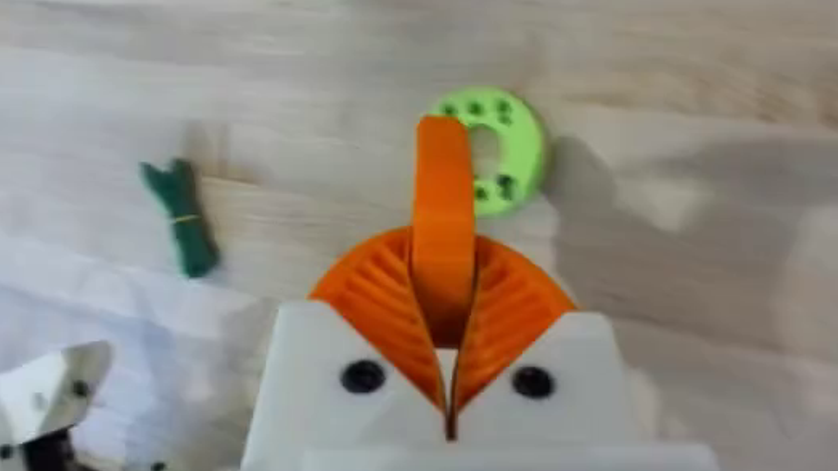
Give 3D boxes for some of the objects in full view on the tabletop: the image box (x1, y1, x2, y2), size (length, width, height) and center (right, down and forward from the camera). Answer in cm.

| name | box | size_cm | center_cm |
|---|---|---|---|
| lime green ring | [429, 87, 546, 216] | [8.9, 6.0, 2.2] | [5.6, -6.3, 40.3] |
| green cable bundle | [141, 159, 220, 277] | [9.9, 2.6, 2.8] | [-19.4, -1.5, 49.3] |

